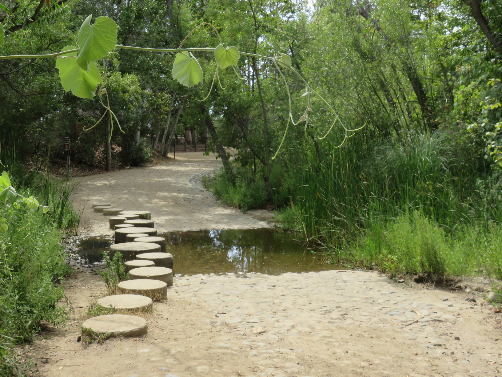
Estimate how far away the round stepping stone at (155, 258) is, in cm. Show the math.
Opposite edges: (135, 255), (173, 262)
Real size ≈ 36.8 cm
Size in the image = √((173 − 135)² + (262 − 255)²) = 39 px
Focal length ≈ 420 px
Distance from the camera = focal length × real size ÷ size in the image = 420 × 36.8 ÷ 39 = 396.3 cm
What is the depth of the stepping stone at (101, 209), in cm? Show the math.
Opposite edges: (93, 209), (111, 207)
Real size ≈ 33.1 cm
Size in the image = √((111 − 93)² + (209 − 207)²) = 18 px
Distance from the camera = focal length × real size ÷ size in the image = 420 × 33.1 ÷ 18 = 772.3 cm
